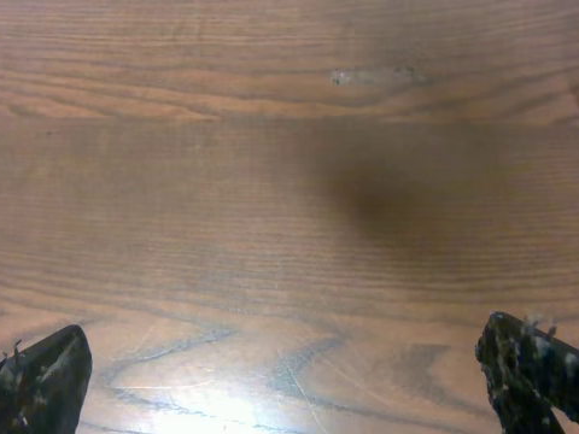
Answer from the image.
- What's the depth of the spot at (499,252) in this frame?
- 0.307 m.
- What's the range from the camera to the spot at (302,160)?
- 0.334 m.
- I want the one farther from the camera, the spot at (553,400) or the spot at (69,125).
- The spot at (69,125).
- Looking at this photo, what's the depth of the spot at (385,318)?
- 0.299 m.
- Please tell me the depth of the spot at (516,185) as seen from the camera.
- 0.320 m.
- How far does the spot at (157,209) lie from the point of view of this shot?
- 0.330 m.
